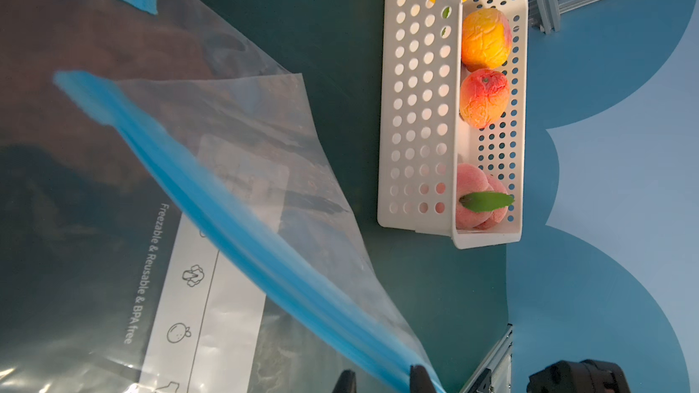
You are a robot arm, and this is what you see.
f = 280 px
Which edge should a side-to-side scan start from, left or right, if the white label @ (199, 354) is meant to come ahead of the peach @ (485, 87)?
left
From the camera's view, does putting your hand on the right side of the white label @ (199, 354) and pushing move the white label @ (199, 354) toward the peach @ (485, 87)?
no
